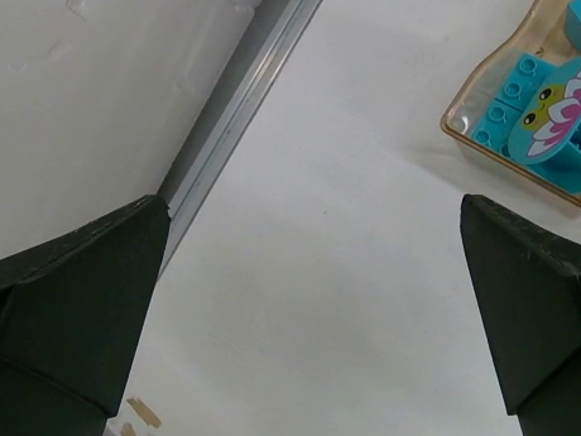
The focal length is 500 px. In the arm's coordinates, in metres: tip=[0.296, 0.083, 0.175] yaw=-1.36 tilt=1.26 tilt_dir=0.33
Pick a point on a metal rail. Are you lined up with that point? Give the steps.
Metal rail: pixel (288, 30)
Where the gripper would land if it went straight down: (417, 265)
Error right in the picture ≈ -0.092 m
Error up in the picture ≈ 0.191 m
Picture right, in the arm's axes = (cos(yaw), sin(yaw)) = (cos(-1.36), sin(-1.36)) = (0.209, -0.978)
Picture up, in the arm's axes = (-sin(yaw), cos(yaw)) = (0.978, 0.209)
Move = error right * picture right + error up * picture up = -0.092 * (0.209, -0.978) + 0.191 * (0.978, 0.209) = (0.168, 0.130) m
New position = tip + move = (0.296, 0.083) + (0.168, 0.130) = (0.464, 0.213) m
Distance to move = sqrt(0.168^2 + 0.130^2) = 0.212 m
Lined up (within 0.02 m)? 0.212 >= 0.02, so no
